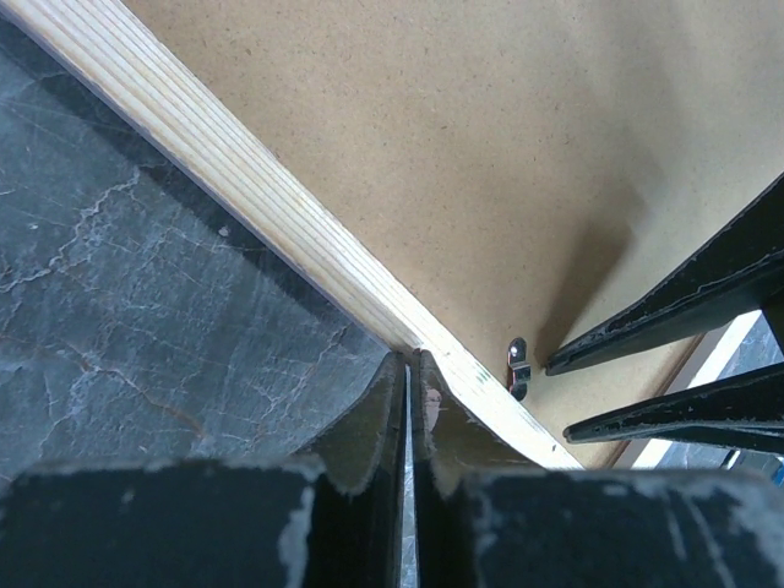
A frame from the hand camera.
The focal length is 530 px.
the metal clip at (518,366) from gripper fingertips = 5.0 centimetres.
